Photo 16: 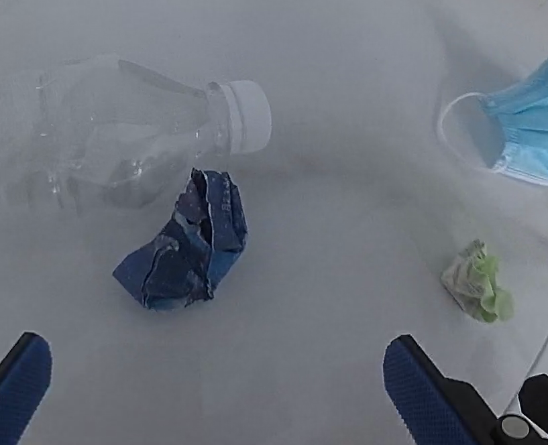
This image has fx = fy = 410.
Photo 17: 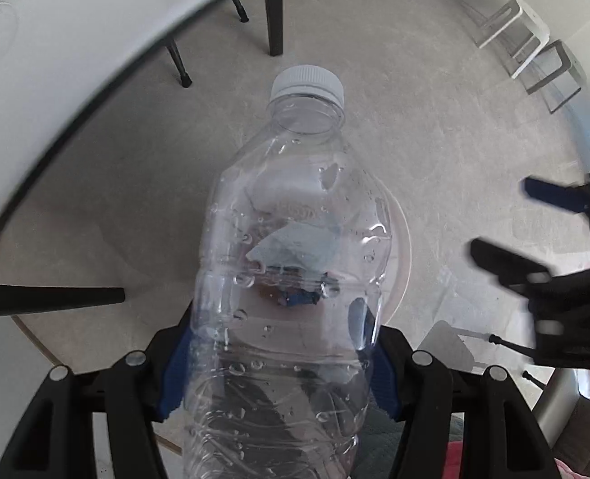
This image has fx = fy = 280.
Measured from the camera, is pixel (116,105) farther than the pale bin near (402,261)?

yes

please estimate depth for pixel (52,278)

75.4 cm

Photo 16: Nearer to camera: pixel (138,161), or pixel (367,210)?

pixel (138,161)

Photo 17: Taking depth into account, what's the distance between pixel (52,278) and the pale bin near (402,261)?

114.2 cm

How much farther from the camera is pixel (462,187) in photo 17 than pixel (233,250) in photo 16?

81.3 cm

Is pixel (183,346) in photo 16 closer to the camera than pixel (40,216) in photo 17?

yes

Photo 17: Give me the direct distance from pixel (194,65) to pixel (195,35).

18.8 cm

